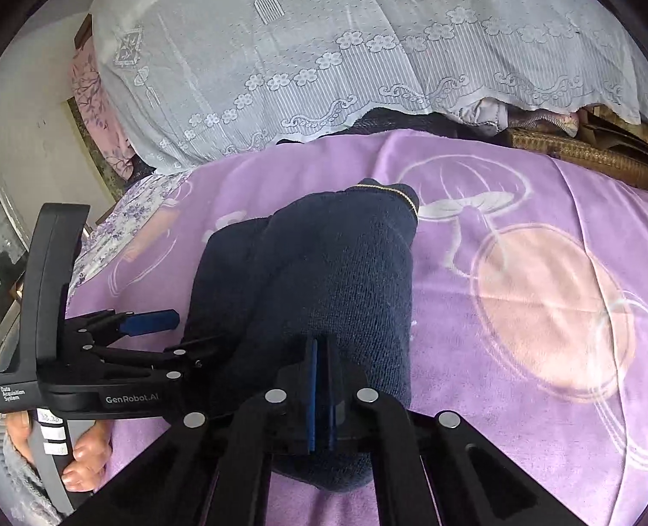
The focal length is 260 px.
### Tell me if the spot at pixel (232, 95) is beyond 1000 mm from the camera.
No.

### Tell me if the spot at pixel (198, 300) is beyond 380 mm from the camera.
No.

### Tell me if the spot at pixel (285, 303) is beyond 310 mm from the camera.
No.

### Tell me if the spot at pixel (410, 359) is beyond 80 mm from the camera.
Yes.

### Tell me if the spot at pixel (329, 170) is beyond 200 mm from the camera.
Yes.

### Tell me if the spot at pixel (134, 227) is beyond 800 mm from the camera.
No.

